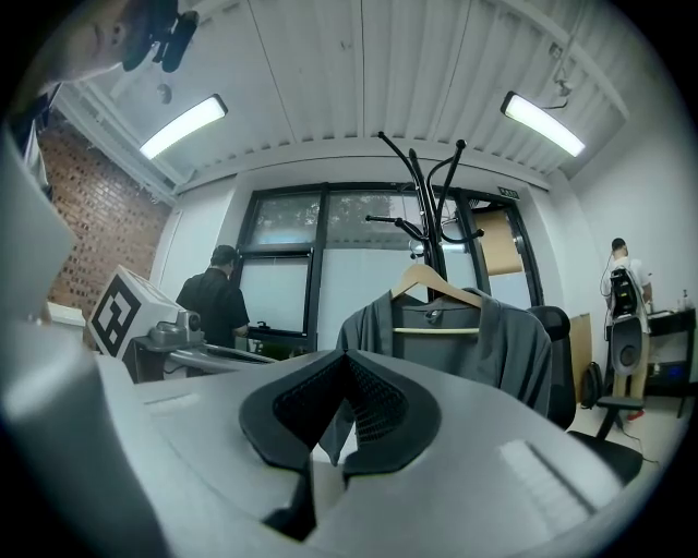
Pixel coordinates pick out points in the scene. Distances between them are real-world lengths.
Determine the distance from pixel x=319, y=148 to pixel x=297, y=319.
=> Measured point to point, pixel x=319, y=148 and pixel x=297, y=319 are 1.79 meters apart.
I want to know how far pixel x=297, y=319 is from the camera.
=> The estimated depth of pixel x=297, y=319 from the camera is 1.49 meters.
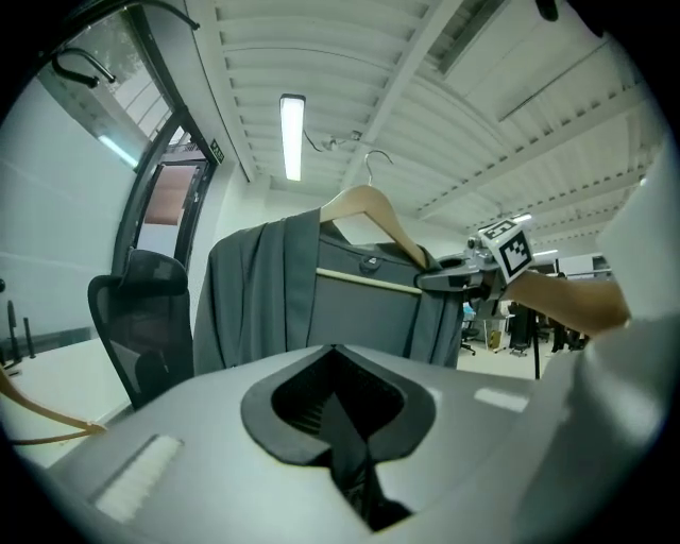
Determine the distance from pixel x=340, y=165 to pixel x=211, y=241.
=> Measured point to point, pixel x=340, y=165 and pixel x=211, y=241 are 2.08 meters apart.
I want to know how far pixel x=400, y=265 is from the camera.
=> The estimated depth of pixel x=400, y=265 from the camera is 0.24 meters.
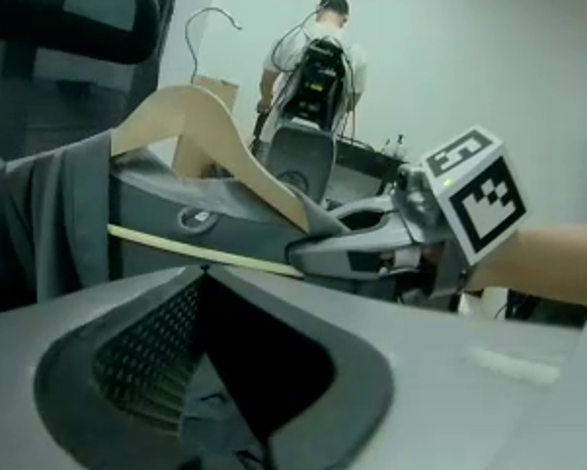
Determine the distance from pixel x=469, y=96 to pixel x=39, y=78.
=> Measured point to point, pixel x=469, y=96 and pixel x=39, y=78 are 2.48 meters apart.
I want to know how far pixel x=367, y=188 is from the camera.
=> The estimated depth of pixel x=367, y=188 from the camera is 2.14 meters.
